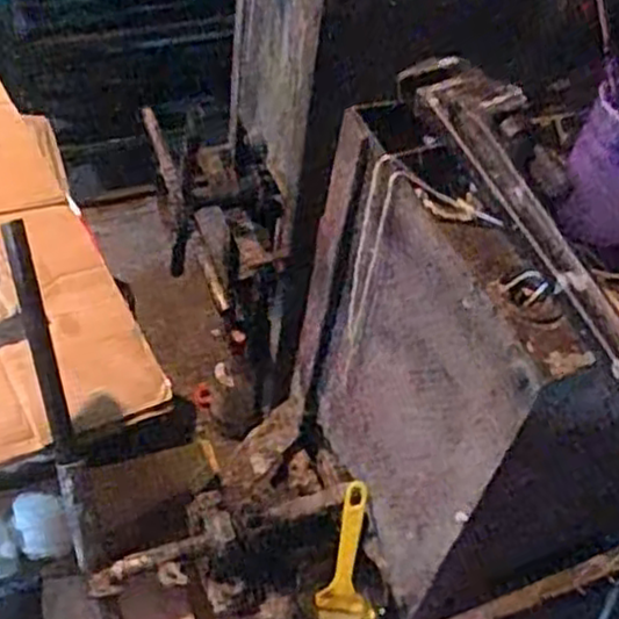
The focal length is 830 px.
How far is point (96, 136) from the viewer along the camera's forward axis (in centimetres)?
217.8

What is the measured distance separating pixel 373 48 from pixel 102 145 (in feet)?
3.964

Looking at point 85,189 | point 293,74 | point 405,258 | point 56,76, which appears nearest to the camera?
point 405,258

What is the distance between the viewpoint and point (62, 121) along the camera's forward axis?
7.020 ft

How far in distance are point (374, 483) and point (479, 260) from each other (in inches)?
10.21

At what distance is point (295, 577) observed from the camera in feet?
2.432

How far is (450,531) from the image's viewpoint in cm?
59.3

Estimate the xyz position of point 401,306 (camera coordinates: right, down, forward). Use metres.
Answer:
(0.067, -0.003, 0.606)

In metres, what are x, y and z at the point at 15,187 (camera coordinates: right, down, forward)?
(-0.287, -0.119, 0.805)

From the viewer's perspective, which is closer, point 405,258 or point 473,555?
point 405,258

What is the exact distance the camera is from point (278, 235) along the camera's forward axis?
1.327 m

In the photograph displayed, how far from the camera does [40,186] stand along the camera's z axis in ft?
2.676

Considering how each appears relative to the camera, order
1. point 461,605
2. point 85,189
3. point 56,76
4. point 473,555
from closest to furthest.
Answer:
1. point 473,555
2. point 461,605
3. point 56,76
4. point 85,189

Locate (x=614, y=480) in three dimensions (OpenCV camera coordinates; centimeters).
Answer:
(25.4, 14.2, 69.4)

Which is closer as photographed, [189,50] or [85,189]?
[189,50]

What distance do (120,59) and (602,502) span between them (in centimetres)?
166.9

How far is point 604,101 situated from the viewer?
0.498 m

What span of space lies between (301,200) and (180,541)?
68.0 centimetres

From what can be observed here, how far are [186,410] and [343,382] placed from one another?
3.162 ft

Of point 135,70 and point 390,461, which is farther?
point 135,70

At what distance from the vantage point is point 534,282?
538 mm

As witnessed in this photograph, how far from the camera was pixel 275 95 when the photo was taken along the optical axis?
120.4 cm

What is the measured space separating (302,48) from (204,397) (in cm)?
79.0
